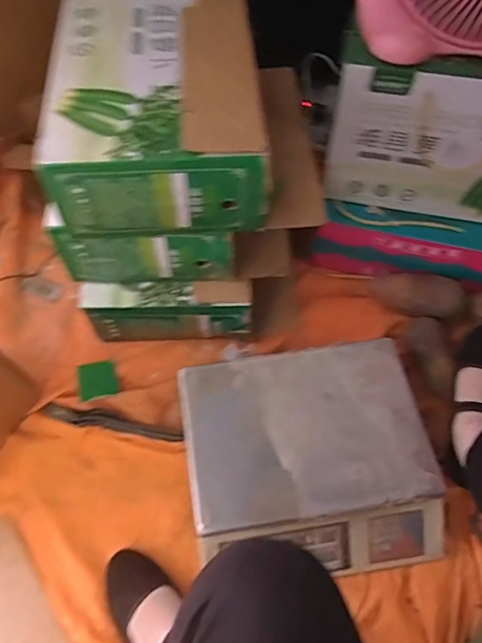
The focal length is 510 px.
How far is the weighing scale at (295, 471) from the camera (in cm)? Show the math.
Endpoints: (187, 464), (438, 464)
True size ~ 36.2 cm
Size in pixels = 438 - 187 = 251 px
Depth = focal length * true size / size in pixels = 510 * 36.2 / 251 = 73.6 cm
